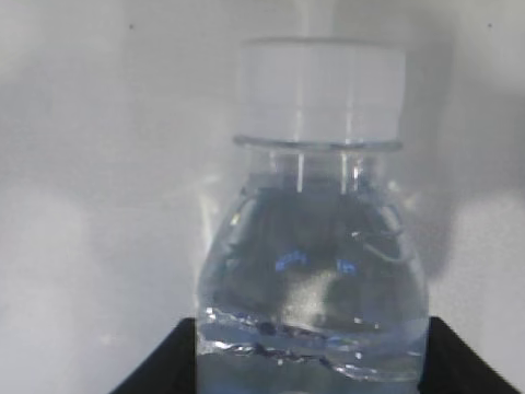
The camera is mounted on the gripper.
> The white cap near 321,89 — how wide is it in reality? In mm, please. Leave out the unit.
26
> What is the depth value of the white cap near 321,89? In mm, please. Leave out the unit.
130
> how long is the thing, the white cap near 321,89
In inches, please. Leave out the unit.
1.6
